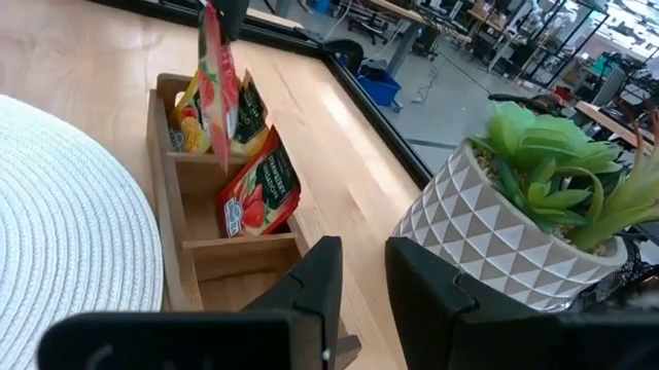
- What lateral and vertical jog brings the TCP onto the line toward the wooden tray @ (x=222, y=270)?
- Left 3.1 inches / down 2.6 inches
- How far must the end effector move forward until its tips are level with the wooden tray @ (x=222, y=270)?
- Approx. 3.1 inches
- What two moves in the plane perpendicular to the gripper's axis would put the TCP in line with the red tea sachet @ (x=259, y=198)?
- Left 2.2 inches / down 1.0 inches
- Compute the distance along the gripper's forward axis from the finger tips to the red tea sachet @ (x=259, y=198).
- Approx. 4.0 inches
